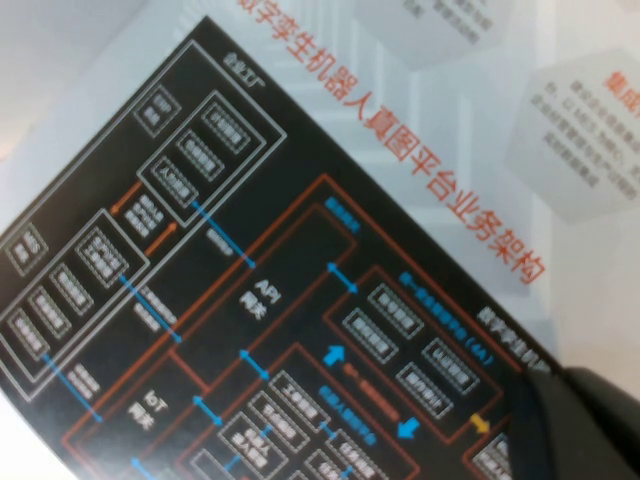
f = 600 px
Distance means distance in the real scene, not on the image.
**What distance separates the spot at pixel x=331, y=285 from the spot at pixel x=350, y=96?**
I get 0.042 m.

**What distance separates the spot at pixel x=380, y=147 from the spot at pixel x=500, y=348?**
I get 0.049 m.

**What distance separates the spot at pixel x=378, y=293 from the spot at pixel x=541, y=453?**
I get 0.044 m.

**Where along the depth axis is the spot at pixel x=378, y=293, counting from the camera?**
Depth: 0.127 m.

